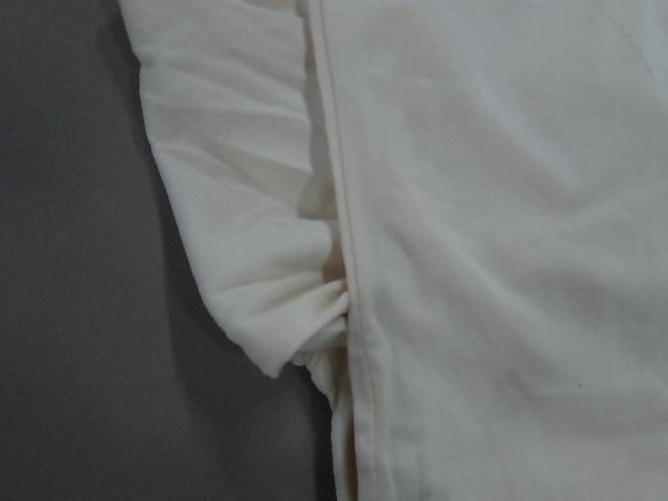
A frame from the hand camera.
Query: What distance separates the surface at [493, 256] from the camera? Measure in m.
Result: 0.182 metres
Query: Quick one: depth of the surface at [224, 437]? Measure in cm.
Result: 15.9 centimetres
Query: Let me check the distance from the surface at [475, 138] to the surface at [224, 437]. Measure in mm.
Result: 122 millimetres
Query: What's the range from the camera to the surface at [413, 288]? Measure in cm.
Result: 17.5 centimetres
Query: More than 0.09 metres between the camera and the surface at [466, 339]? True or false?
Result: true
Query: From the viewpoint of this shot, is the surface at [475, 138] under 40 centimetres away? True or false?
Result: true
